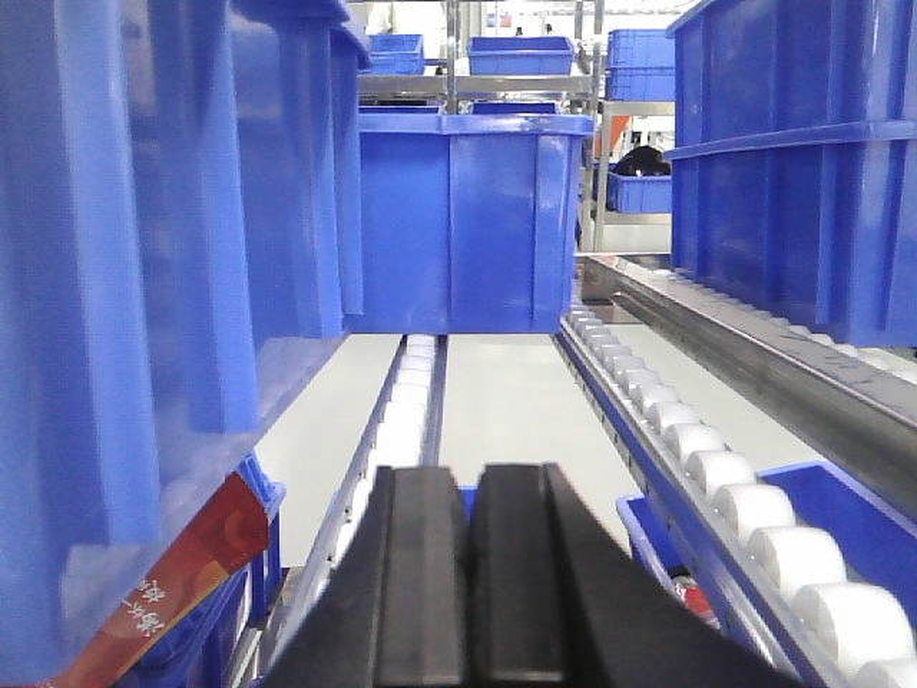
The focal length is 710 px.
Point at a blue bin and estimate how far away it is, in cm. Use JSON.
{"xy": [469, 194], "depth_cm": 56.0}
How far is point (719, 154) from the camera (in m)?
0.760
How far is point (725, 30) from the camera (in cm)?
75.9
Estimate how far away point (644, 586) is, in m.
0.077
